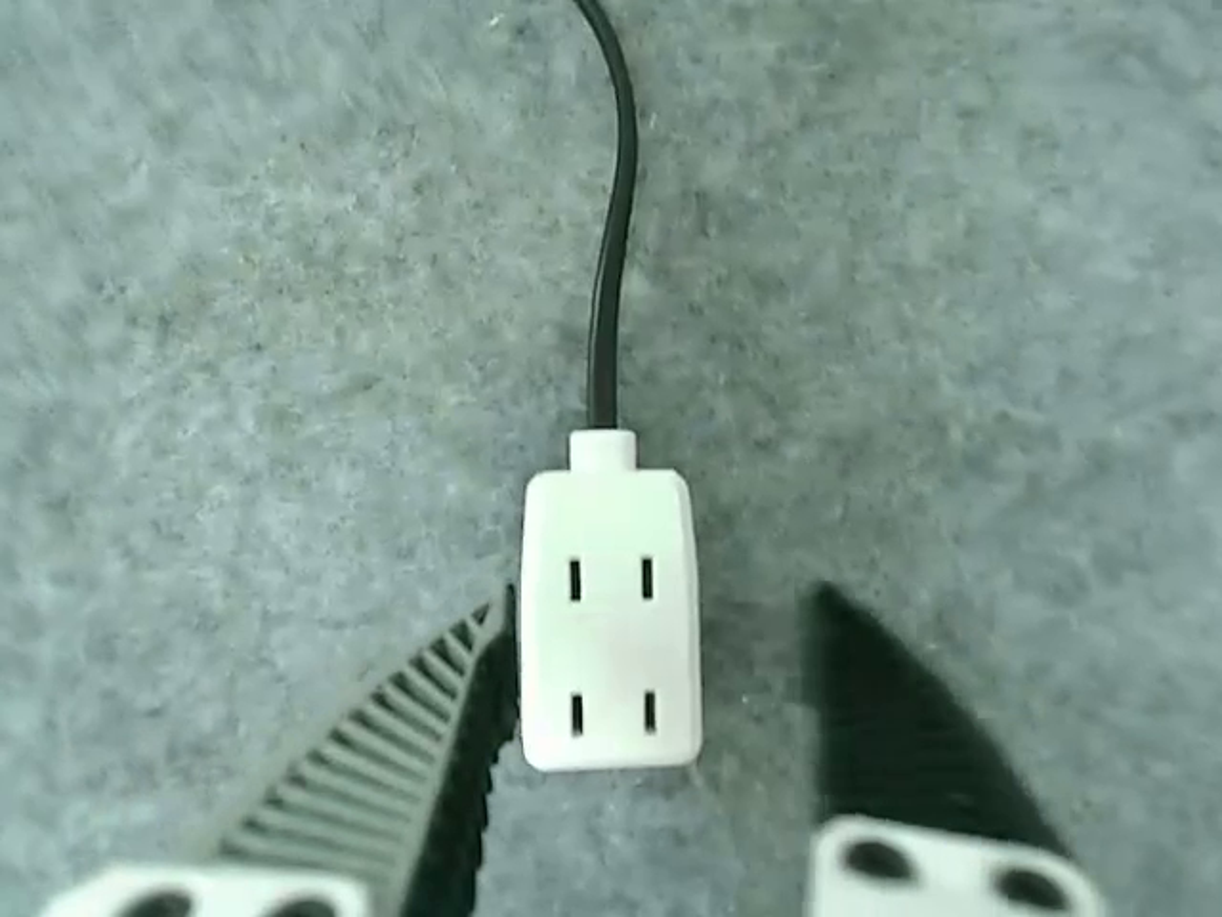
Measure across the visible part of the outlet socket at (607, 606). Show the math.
True span: about 5.5 cm
Opposite edges: (603, 430), (612, 766)
Span in the image = sqrt((612 - 603)^2 + (766 - 430)^2) = 336 px
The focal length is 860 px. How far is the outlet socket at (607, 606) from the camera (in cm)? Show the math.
Distance = focal length * true span / span in the image = 860 * 5.5 / 336 = 14.1 cm
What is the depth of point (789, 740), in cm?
15.8
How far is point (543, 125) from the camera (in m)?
0.17
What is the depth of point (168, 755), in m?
0.16
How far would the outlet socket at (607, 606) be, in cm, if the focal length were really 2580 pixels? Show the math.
Distance = focal length * true span / span in the image = 2580 * 5.5 / 336 = 42.2 cm
